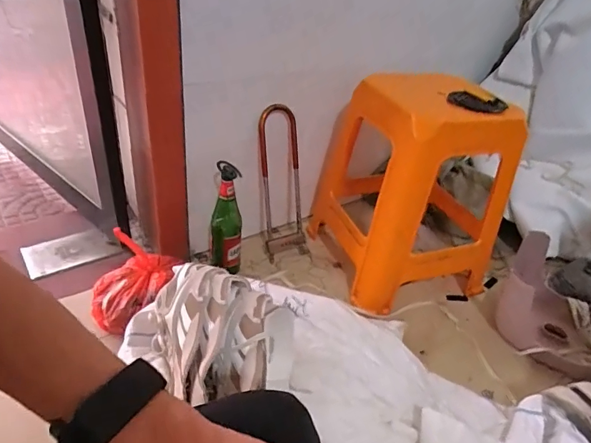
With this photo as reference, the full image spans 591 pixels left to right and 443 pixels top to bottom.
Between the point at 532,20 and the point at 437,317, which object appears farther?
the point at 532,20

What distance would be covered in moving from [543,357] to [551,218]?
0.483 meters

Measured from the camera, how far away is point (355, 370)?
72.9 cm

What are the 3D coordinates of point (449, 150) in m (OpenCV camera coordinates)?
(0.297, -0.137, 0.826)

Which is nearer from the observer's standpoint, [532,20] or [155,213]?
[155,213]

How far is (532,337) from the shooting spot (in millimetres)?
1043

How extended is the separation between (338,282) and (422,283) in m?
0.208

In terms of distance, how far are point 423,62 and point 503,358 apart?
36.66 inches

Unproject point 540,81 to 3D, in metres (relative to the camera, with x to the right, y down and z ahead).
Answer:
(0.745, -0.426, 1.302)

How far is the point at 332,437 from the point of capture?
0.663 meters

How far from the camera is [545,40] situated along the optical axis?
51.89 inches

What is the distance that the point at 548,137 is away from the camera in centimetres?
132.1

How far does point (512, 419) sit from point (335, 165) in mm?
702

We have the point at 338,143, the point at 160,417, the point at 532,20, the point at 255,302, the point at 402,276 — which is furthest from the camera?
the point at 532,20

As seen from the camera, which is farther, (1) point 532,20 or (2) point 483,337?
(1) point 532,20

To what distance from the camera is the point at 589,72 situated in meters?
1.221

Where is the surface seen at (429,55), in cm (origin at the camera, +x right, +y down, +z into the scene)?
(43.3, -53.6, 138.4)

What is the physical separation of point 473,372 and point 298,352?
15.60 inches

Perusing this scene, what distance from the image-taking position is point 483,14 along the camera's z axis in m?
1.358

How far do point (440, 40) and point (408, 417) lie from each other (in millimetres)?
1130

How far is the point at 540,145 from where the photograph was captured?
133.9 centimetres

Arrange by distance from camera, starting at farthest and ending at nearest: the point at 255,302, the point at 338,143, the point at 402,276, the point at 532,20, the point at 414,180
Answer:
the point at 532,20, the point at 338,143, the point at 402,276, the point at 414,180, the point at 255,302

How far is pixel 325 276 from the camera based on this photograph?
3.615 feet
